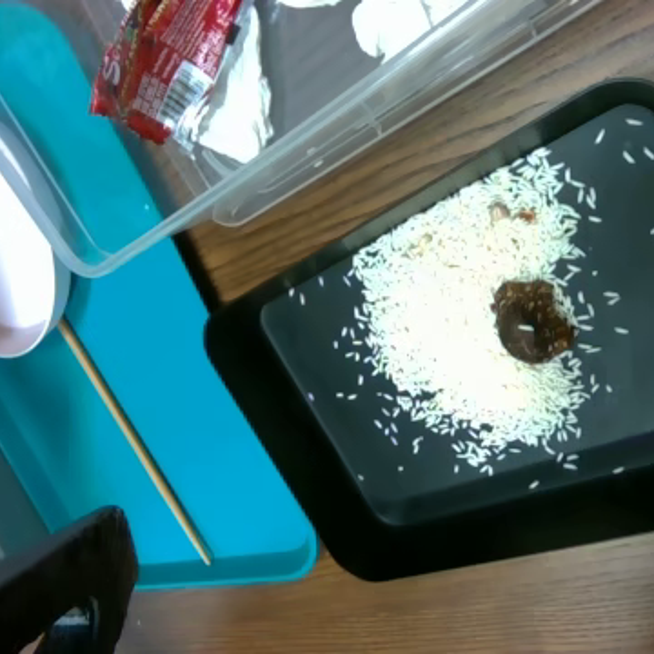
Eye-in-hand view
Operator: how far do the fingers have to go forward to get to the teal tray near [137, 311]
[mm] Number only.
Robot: 301
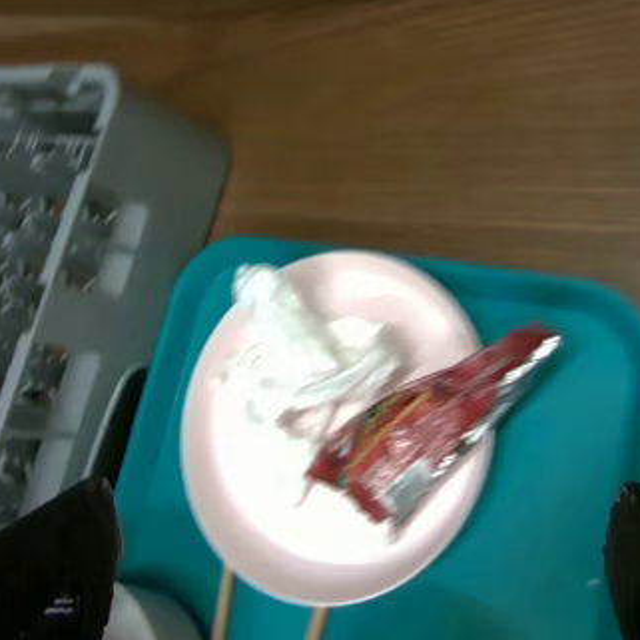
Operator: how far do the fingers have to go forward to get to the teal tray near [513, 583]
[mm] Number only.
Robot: 149
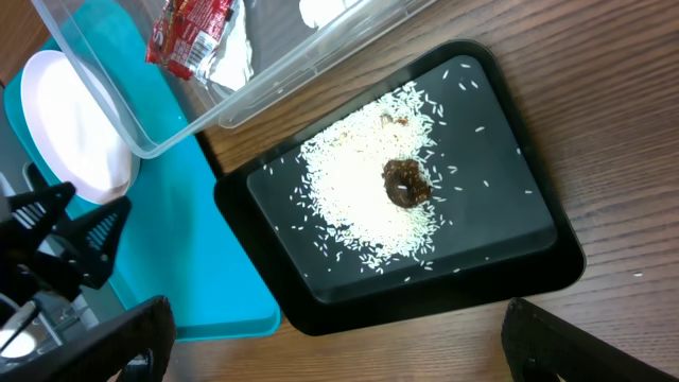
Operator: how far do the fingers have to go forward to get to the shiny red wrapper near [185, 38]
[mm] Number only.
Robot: 231
